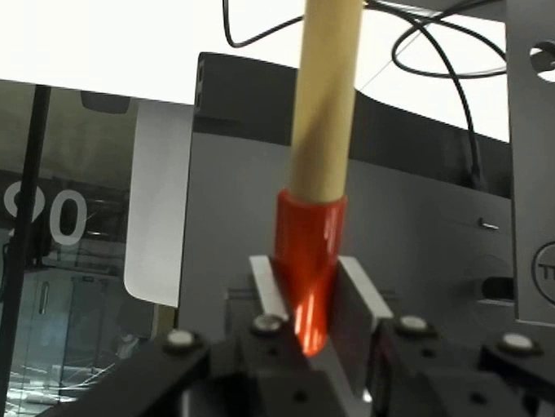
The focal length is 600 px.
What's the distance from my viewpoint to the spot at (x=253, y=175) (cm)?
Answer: ~52 cm.
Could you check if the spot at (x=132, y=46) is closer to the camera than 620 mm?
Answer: No.
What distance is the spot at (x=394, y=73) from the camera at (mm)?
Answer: ~942 mm.
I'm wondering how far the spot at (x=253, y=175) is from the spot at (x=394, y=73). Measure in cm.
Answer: ~50 cm.
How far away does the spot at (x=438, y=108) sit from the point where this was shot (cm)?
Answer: ~107 cm.
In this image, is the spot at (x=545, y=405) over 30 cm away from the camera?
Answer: No.
